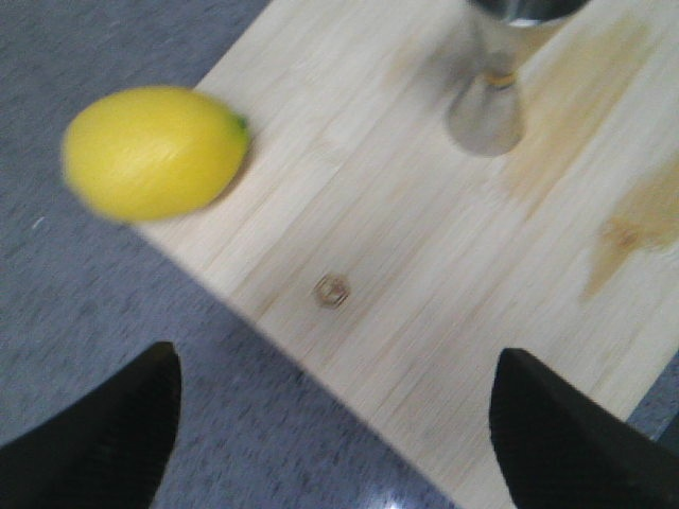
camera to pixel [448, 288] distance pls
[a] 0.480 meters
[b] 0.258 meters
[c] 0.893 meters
[b] 0.258 meters
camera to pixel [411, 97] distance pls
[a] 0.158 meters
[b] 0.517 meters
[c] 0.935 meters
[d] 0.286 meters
[d] 0.286 meters
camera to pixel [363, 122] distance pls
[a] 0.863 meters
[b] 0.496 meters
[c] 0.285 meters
[c] 0.285 meters
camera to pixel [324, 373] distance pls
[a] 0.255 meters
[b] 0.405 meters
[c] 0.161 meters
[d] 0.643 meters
[a] 0.255 meters
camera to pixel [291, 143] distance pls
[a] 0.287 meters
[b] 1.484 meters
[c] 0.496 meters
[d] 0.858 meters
[a] 0.287 meters
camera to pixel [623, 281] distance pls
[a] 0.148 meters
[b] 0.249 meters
[b] 0.249 meters
